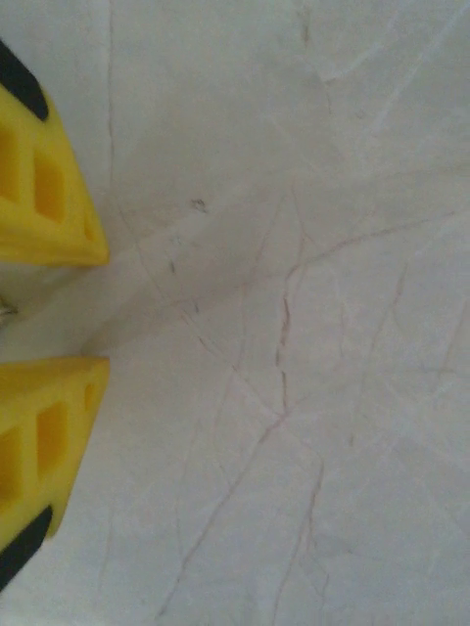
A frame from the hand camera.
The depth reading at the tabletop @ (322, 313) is 9.4 centimetres.
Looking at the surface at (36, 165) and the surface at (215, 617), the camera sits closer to the surface at (36, 165).
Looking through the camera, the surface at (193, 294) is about 9.4 centimetres away.
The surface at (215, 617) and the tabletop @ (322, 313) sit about 8.0 centimetres from each other.
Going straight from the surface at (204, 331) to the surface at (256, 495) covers 4.2 centimetres.
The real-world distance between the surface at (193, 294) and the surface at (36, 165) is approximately 4.3 centimetres.
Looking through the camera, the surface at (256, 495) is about 9.4 centimetres away.
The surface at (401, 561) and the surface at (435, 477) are 2.2 centimetres apart.
